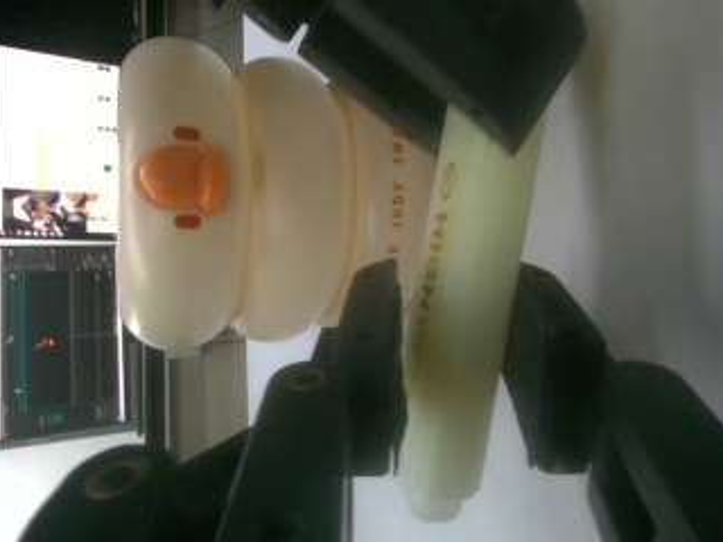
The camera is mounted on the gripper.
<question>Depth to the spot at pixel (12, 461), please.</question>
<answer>366.2 centimetres.</answer>
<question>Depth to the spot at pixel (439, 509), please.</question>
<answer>9.3 centimetres.</answer>
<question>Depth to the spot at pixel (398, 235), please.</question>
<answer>15.8 centimetres.</answer>
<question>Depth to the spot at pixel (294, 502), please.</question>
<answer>5.2 centimetres.</answer>
